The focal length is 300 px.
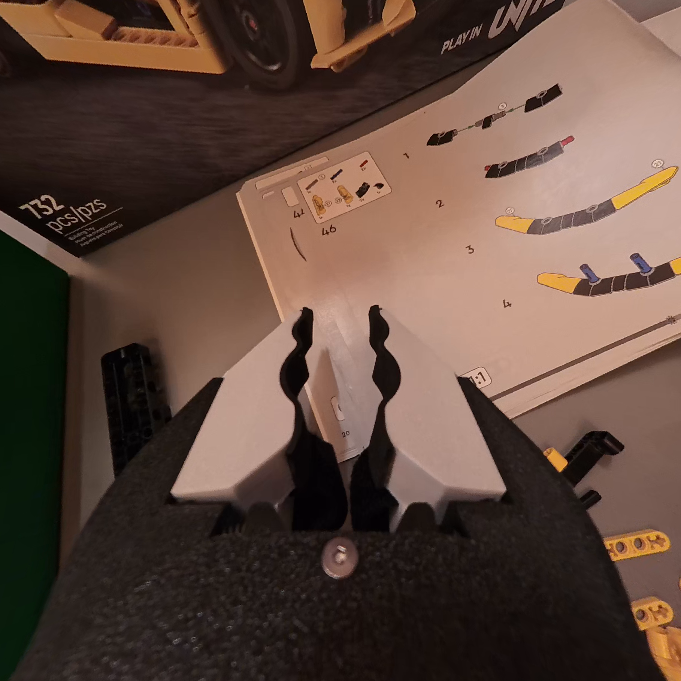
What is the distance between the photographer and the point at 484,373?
0.158 metres

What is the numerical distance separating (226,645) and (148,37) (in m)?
0.214

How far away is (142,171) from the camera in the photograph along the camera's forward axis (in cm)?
18.3

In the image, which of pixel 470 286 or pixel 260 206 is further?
pixel 260 206

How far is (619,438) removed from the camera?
14.4 cm

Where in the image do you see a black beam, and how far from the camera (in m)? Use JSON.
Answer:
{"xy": [129, 400], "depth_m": 0.167}

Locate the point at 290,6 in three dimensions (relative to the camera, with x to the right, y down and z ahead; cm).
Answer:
(-2.4, -16.3, 15.2)

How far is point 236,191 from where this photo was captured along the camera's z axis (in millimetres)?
216

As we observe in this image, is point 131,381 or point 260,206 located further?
point 260,206

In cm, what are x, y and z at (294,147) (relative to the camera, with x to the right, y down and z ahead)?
(-3.2, -13.5, 21.5)

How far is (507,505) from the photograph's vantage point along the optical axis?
0.060 meters

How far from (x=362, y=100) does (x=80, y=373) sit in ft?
0.835

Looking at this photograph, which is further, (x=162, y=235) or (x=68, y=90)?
(x=162, y=235)

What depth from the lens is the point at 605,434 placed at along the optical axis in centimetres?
13.6

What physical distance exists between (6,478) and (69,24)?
0.653ft

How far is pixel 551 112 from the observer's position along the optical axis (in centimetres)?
17.5

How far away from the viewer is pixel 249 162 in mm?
210

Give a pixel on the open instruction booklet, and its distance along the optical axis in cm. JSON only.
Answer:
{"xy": [491, 221], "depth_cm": 18.0}

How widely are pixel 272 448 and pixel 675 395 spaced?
0.198 m
